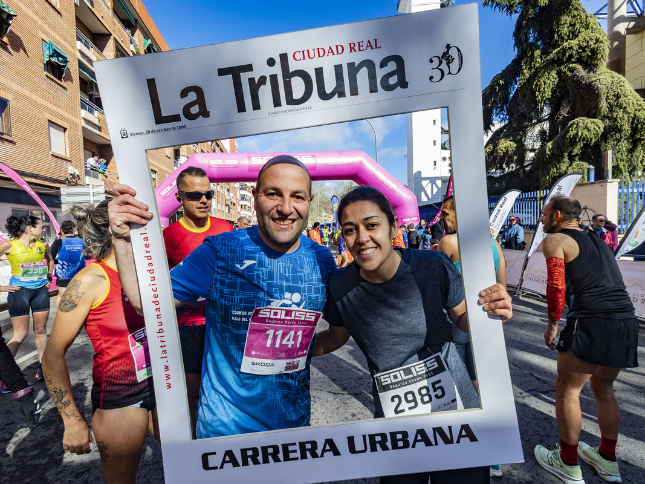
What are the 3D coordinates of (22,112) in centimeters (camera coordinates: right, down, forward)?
(-1129, -485, 1207)

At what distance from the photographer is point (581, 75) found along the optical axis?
529 inches

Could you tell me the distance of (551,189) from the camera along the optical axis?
23.9ft

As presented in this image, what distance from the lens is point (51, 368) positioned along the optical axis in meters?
1.50

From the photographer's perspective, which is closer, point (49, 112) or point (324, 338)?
point (324, 338)

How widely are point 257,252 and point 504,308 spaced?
0.95 meters

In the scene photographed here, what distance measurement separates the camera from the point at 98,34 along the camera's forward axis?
17.6 metres

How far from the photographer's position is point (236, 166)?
1.98m

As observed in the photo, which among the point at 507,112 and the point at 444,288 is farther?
the point at 507,112

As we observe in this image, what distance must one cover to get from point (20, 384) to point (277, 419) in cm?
186

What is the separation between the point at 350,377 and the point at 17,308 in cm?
424

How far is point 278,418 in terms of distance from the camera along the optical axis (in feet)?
4.21

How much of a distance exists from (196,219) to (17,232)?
12.5 ft

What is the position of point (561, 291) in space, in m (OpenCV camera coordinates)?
(1.69, 0.35, 2.40)

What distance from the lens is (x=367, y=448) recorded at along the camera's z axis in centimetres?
120

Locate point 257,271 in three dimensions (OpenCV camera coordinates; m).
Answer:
(-0.26, 0.12, 1.32)

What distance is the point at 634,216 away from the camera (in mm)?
9994

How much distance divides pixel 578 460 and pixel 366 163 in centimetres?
270

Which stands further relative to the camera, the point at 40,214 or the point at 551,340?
the point at 40,214

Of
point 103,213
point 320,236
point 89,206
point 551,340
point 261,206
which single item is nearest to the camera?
point 261,206

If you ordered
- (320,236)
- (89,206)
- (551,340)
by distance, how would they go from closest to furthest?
(551,340), (89,206), (320,236)

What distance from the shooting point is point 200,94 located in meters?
1.11

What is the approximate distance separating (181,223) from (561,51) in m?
16.9
